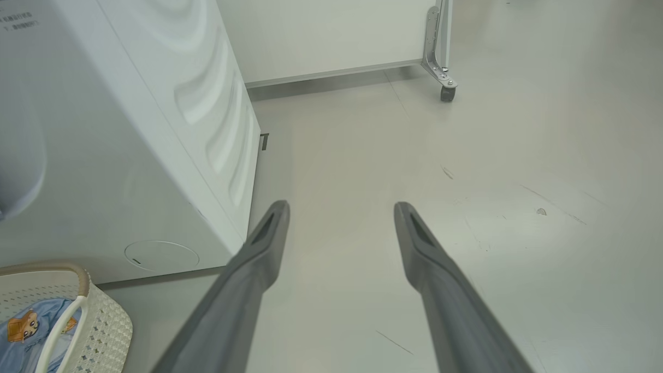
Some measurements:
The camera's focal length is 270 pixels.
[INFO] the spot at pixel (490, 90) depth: 898 mm
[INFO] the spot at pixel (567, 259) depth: 484 mm
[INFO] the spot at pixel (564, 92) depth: 864 mm
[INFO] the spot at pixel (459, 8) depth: 1551 mm
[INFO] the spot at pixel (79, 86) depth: 233 mm
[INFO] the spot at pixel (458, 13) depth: 1497 mm
